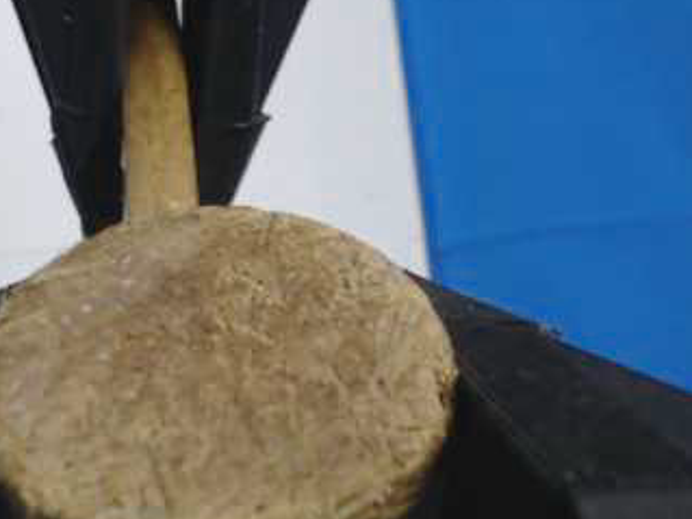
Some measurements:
Operator: Guess how far point <426, 433> is from the lens. Answer in centimeters. Reply in plain English.
Robot: Close to 11 centimeters.
Operator: Is the hammer located at <209, 437> less than 5 centimeters out from the lens? True or false?
Robot: False
Operator: Does the camera see point <426, 489> at a greater distance than point <380, 11>? True or false?
Robot: False
Operator: Point <398, 437> or point <536, 77>, which one's closer? Reply in plain English.
Robot: Point <398, 437> is closer to the camera.
Operator: Give me the range from the camera to point <395, 38>. Answer in centimeters. Reply in plain English.
Robot: 49 centimeters.
Operator: Would you say point <237, 428> lies more than 6 centimeters from where the camera is? True or false?
Robot: True
